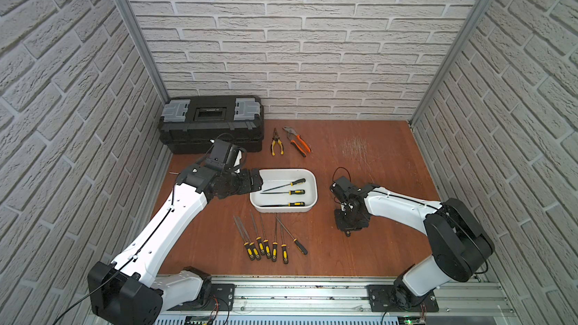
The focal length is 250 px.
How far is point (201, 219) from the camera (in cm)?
91.5
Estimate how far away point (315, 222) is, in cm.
91.0
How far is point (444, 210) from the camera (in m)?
0.503
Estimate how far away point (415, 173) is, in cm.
104.6
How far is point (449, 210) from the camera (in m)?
0.510
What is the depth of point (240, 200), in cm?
96.1
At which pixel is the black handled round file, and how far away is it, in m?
(303, 249), 0.840 m
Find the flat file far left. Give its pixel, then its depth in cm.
(248, 246), 84.9 cm
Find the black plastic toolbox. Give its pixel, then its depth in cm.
(239, 120), 100.1 cm
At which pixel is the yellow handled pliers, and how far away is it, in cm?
(275, 138), 114.4 cm
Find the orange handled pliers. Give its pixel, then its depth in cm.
(292, 136), 116.0 cm
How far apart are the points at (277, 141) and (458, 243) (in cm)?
78.7
